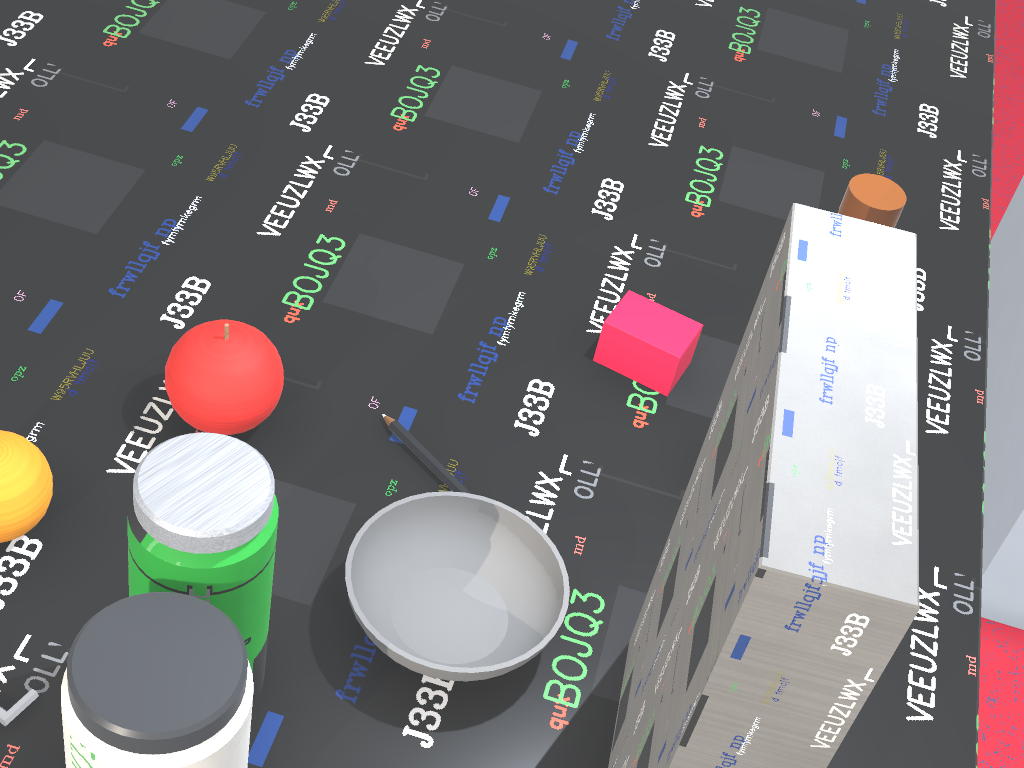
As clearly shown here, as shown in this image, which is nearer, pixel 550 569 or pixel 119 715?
pixel 119 715

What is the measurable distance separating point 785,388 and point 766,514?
62 millimetres

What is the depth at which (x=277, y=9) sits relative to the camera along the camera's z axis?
121.7 cm

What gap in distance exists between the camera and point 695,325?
968 mm

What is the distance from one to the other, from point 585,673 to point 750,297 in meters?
0.355

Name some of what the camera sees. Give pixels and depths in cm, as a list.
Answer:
- box [790, 520]: 48.5 cm
- bowl [456, 585]: 82.7 cm

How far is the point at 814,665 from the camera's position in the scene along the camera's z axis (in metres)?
0.496

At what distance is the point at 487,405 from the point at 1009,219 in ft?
5.619

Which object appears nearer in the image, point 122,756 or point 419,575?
point 122,756

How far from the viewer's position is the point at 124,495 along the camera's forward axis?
83.8 cm

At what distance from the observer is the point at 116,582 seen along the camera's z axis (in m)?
0.796

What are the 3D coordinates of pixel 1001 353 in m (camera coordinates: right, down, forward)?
(0.721, -0.045, 2.210)

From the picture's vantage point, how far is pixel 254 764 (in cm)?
73.4

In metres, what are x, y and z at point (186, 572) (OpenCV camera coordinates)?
(-0.141, 0.081, 0.648)

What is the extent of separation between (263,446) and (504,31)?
1.689ft

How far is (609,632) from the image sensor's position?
0.827 m

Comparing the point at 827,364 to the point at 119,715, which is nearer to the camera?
the point at 827,364

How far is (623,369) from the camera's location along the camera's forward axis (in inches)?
38.28
